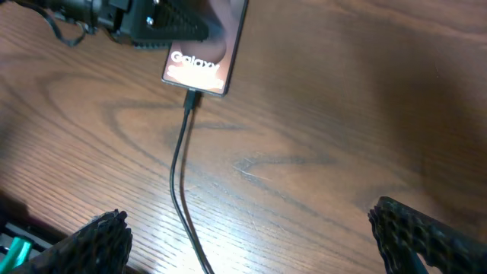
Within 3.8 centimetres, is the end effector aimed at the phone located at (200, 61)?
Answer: Nope.
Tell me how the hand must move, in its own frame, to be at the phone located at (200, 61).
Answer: 5.3 centimetres to the left, then 2.8 centimetres up, then 24.8 centimetres forward.
